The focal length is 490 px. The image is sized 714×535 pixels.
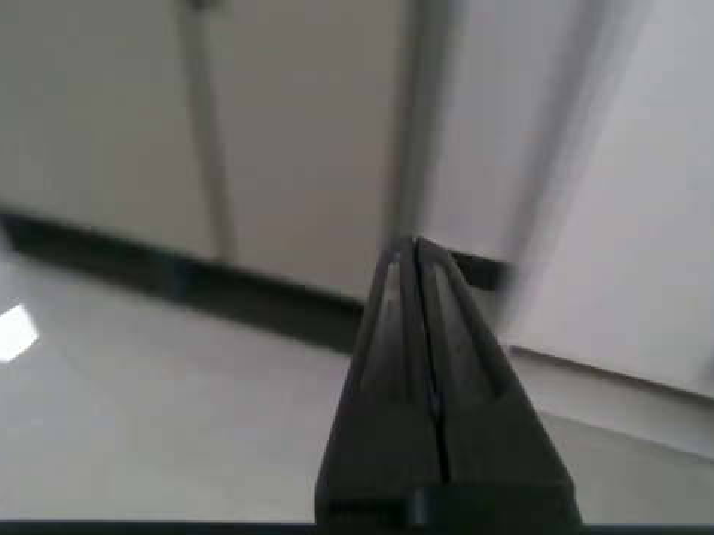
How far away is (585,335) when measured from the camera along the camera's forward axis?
0.51m

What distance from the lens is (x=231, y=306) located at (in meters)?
0.65

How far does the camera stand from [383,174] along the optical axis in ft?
1.50

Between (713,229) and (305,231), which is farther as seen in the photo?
(305,231)

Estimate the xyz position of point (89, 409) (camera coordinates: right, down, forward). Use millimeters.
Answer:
(-307, 164, 566)

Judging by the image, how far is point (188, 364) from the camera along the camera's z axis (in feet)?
1.98

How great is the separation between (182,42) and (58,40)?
0.454 ft

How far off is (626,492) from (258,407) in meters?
0.41

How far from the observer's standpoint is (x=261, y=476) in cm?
51.1

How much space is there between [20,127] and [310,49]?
39.0 centimetres

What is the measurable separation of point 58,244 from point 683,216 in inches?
30.76

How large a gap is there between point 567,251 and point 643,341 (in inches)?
5.54

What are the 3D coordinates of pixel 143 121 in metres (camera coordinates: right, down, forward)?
(-0.219, -0.151, 0.509)

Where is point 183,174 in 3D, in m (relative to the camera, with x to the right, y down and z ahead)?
(-0.189, -0.102, 0.540)

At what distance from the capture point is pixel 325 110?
433 mm

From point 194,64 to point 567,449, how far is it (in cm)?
55.2

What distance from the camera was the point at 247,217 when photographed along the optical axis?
21.78 inches

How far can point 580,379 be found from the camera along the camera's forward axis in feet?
1.89

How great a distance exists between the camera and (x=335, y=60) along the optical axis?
0.40 m
